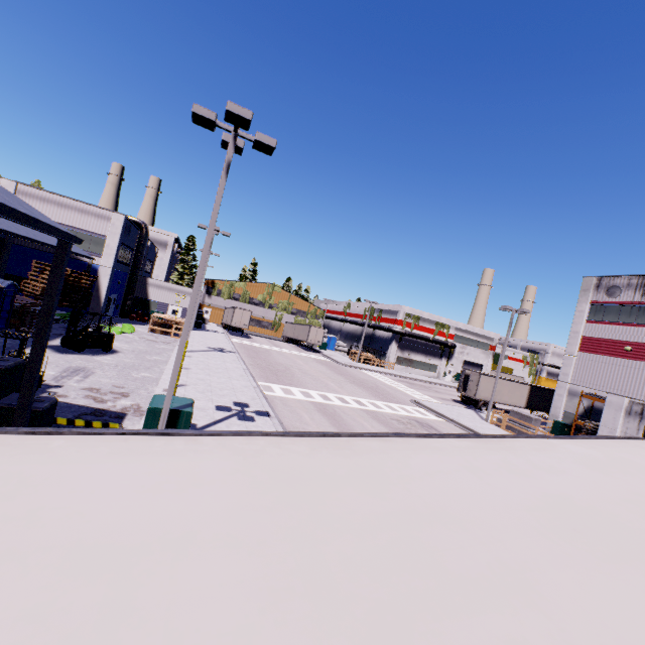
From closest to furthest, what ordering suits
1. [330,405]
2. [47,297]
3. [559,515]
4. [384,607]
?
[384,607] → [559,515] → [47,297] → [330,405]

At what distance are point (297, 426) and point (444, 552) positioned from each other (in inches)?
569

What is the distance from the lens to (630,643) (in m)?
1.20

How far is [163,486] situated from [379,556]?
44.7 inches

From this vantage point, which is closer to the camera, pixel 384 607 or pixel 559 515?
pixel 384 607

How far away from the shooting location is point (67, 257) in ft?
28.0

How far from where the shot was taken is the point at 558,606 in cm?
132

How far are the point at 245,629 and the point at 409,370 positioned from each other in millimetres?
57714

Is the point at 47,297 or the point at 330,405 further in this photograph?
the point at 330,405

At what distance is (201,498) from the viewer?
5.41 feet

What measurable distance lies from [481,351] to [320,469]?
6685cm

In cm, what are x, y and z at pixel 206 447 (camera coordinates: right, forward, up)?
(-79, 219, -85)

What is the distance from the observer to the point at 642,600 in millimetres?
1431

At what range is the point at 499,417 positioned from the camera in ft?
86.9

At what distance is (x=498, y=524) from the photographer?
1.84 m

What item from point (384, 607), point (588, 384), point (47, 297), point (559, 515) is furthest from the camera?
point (588, 384)

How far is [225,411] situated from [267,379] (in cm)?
982

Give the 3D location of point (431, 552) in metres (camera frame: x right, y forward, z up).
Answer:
(0.52, 1.52, -1.09)

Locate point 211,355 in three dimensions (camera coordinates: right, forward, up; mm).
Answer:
(-9156, 26516, -2693)

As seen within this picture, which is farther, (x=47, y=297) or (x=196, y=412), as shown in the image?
(x=196, y=412)

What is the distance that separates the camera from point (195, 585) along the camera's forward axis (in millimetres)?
1157

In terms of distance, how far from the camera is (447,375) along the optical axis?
59312 millimetres

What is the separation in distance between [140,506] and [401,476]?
159 centimetres
